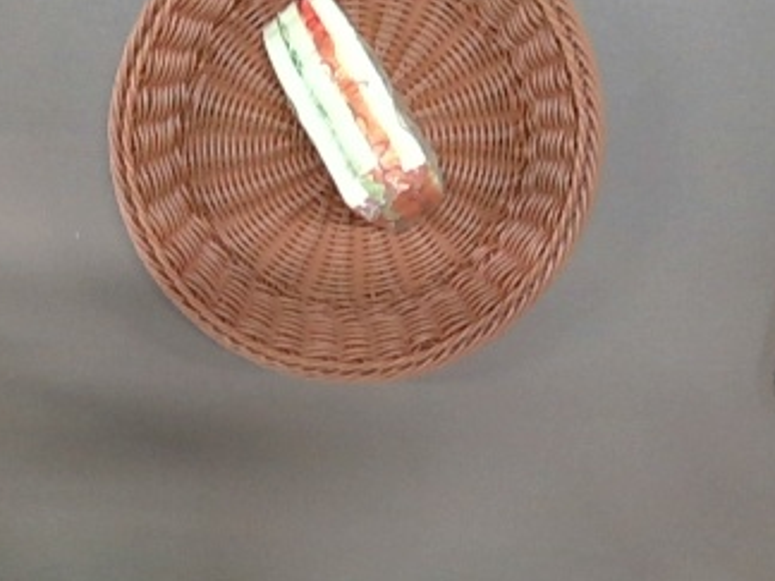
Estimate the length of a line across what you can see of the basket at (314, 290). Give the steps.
True span ≈ 28.9 cm
Edge pixels: (111, 130), (601, 130)
Span in pixels = 601 - 111 = 490 px
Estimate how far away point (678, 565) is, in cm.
70.1
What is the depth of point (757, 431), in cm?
66.6
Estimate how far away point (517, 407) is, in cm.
66.2
